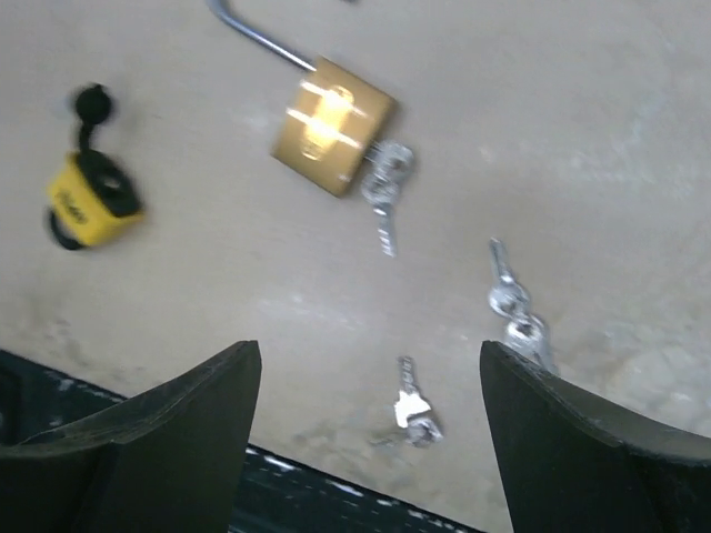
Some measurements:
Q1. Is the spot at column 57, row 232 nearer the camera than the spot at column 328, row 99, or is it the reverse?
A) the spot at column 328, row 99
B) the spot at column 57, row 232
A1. A) the spot at column 328, row 99

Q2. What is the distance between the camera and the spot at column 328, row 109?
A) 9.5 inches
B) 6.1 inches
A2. A) 9.5 inches

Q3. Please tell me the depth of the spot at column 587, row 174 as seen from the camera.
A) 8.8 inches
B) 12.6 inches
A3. A) 8.8 inches

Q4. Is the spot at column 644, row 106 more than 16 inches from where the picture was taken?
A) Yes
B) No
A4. B) No

